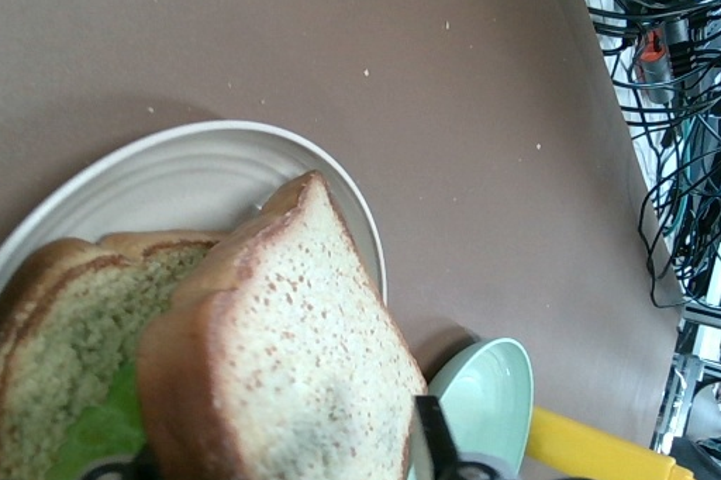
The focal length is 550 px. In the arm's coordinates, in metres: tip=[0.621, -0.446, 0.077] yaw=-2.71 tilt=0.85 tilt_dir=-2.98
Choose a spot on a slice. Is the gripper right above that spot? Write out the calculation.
Slice: at (279, 377)
Spot straight below the gripper: (308, 420)
Gap right in the picture ≈ -0.018 m
Gap up in the picture ≈ 0.028 m
Picture right, in the arm's axes = (cos(yaw), sin(yaw)) = (cos(-2.71), sin(-2.71)) = (-0.908, -0.418)
Picture up, in the arm's axes = (-sin(yaw), cos(yaw)) = (0.418, -0.908)
Move = gap right × picture right + gap up × picture up = -0.018 × (-0.908, -0.418) + 0.028 × (0.418, -0.908) = (0.028, -0.018) m
Goal = tip + move = (0.621, -0.446) + (0.028, -0.018) = (0.649, -0.464) m
Distance to move = √(0.028² + (-0.018)²) = 0.033 m
Lined up (within 0.02 m)? 0.033 ≥ 0.02, so no
